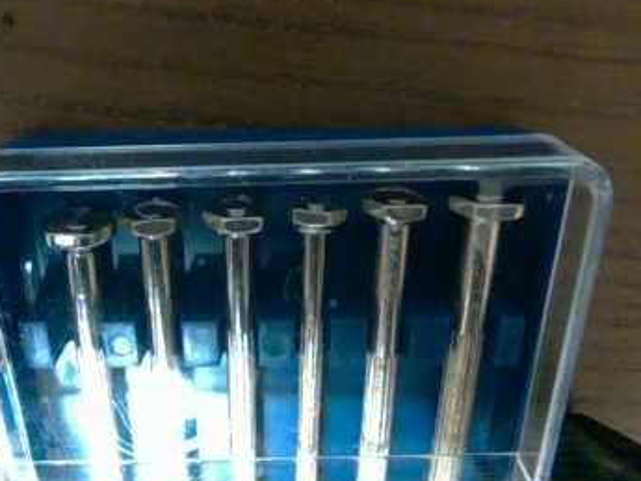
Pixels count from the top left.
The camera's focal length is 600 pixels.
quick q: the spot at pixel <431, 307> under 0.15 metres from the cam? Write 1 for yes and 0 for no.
1
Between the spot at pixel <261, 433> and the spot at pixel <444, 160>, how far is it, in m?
0.043
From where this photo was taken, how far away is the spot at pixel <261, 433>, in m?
0.081
